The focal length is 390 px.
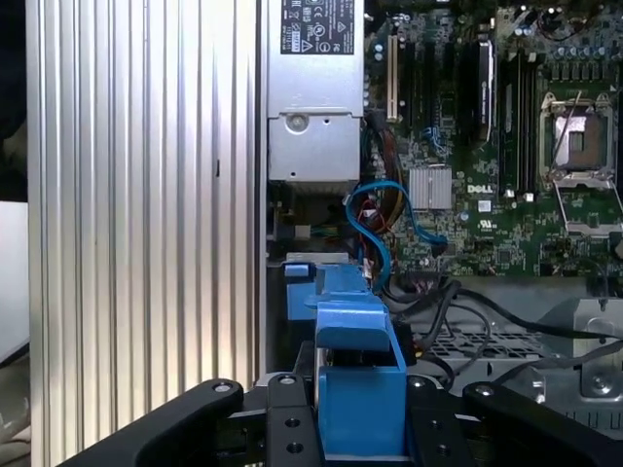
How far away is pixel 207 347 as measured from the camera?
0.431 m

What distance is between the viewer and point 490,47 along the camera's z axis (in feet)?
1.093

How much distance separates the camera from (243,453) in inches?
4.24

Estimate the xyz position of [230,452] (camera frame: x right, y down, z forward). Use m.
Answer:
(-0.023, 0.060, 0.108)

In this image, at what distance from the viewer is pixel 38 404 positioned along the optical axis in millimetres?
435

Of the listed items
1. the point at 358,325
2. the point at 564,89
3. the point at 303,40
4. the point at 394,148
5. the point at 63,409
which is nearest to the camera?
the point at 358,325

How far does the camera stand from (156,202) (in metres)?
0.429

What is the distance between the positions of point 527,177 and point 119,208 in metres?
0.436

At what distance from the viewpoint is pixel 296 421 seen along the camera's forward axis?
97 mm

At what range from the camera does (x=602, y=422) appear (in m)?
0.328

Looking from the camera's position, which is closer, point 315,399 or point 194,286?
point 315,399

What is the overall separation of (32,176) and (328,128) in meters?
0.368

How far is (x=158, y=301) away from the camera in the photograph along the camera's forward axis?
430 millimetres

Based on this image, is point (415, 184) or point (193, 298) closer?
point (415, 184)

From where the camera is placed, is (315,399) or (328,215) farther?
(328,215)

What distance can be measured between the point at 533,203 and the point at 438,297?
0.142 meters

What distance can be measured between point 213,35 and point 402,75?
214mm

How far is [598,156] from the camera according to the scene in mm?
401

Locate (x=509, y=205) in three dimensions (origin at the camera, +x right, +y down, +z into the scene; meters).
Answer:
(0.210, -0.035, 0.405)

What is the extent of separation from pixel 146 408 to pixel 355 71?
0.410 metres

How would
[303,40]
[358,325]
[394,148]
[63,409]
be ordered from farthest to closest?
[63,409], [394,148], [303,40], [358,325]

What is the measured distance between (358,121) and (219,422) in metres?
0.213

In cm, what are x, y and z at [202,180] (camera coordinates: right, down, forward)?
(-12.0, -6.5, 43.0)
